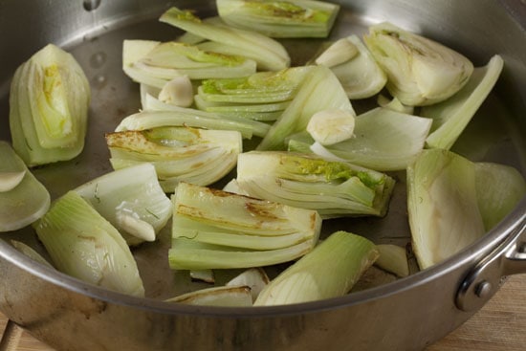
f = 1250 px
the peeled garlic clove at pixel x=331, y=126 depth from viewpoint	0.663m
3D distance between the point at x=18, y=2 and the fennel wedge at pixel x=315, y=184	0.226m
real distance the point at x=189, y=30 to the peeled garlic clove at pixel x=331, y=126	0.130m
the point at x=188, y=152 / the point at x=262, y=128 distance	0.049m
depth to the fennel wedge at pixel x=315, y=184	0.641m
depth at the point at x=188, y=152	0.659m
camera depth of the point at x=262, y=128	0.685m
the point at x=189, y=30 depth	0.745m
